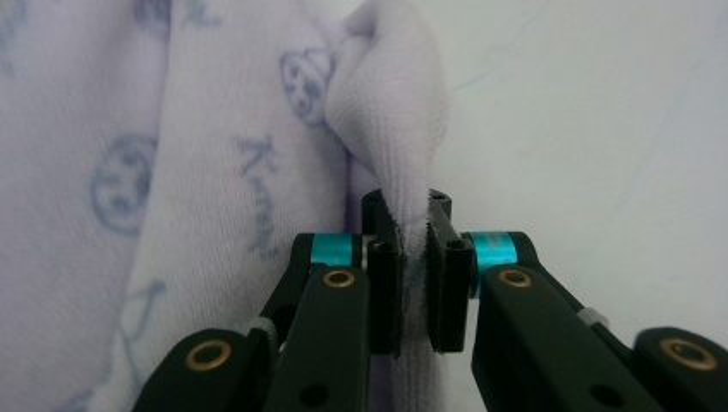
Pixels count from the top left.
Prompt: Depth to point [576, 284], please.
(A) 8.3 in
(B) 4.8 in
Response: B

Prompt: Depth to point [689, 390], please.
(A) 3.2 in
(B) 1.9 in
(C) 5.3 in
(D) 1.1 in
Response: B

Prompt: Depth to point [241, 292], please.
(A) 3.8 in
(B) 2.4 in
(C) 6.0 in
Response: A

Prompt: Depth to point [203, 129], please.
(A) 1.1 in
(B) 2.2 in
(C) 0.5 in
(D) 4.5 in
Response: D

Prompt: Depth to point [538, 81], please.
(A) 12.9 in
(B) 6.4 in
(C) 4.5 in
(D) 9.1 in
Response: B

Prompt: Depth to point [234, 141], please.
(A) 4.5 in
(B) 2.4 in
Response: A

